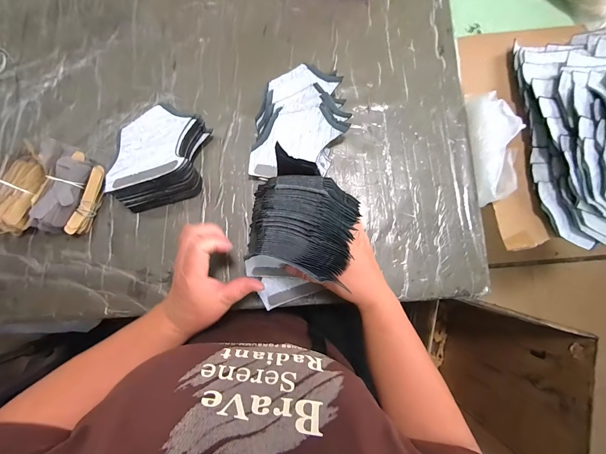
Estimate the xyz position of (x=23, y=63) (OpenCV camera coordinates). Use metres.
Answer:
(-0.439, -0.256, 0.457)

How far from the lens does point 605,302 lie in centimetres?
119.7

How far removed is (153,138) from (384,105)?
33.8 cm

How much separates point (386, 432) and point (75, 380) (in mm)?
325

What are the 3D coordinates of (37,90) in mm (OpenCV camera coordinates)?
(-412, -213, 451)

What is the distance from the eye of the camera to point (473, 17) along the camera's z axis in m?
0.515

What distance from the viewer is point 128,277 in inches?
15.95

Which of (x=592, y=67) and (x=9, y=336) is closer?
(x=592, y=67)

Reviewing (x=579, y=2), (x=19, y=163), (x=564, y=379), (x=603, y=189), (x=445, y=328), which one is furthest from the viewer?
(x=445, y=328)

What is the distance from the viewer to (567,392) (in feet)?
1.849

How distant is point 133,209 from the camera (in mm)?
413

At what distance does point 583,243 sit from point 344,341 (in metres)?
0.412

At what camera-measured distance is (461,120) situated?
434 mm

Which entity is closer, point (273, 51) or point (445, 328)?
point (273, 51)

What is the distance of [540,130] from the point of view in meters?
0.462

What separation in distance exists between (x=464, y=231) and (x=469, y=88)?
0.278 m

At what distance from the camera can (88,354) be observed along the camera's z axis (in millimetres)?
330

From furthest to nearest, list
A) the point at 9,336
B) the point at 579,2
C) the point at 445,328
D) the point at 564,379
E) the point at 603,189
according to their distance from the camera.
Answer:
the point at 445,328
the point at 9,336
the point at 564,379
the point at 579,2
the point at 603,189

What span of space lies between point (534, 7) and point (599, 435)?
1.738 m

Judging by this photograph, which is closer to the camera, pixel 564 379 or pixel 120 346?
pixel 120 346

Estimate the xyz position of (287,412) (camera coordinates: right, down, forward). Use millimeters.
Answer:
(-13, 155, 242)

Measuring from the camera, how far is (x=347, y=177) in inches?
16.95

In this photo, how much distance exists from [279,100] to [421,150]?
0.222m
